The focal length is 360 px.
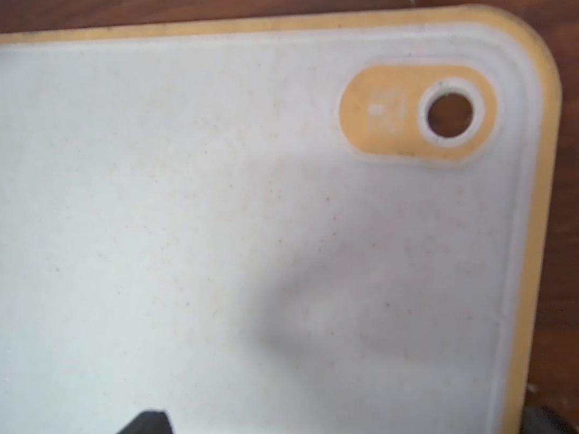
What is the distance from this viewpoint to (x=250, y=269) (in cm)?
12.5

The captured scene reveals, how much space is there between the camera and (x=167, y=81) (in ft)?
0.467

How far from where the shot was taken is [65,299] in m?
0.167

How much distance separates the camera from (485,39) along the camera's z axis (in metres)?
0.092

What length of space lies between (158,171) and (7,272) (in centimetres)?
10.0

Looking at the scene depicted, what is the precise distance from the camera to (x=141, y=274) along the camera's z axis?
14.7 cm

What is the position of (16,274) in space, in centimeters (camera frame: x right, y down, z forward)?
(-12.5, 2.5, 18.2)

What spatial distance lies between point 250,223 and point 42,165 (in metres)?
0.111

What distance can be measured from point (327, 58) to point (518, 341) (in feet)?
0.309

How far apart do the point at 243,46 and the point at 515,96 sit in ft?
0.289

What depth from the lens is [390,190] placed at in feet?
0.341

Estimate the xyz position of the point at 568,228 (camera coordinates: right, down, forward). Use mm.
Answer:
(71, 3, 84)

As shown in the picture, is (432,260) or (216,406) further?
(216,406)

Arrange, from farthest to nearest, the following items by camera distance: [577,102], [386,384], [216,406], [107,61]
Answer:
[107,61] → [216,406] → [386,384] → [577,102]

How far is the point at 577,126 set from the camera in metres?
0.083

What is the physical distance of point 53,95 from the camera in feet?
0.563

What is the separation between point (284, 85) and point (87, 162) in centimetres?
9.4

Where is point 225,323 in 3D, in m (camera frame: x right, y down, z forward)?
(-0.021, 0.035, 0.129)

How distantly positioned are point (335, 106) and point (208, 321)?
83 millimetres

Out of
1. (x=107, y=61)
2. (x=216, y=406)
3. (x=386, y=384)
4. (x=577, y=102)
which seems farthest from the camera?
(x=107, y=61)

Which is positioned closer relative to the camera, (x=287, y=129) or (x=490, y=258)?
(x=490, y=258)

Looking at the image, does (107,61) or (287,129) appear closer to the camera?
(287,129)

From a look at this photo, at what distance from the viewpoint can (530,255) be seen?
8.7 centimetres
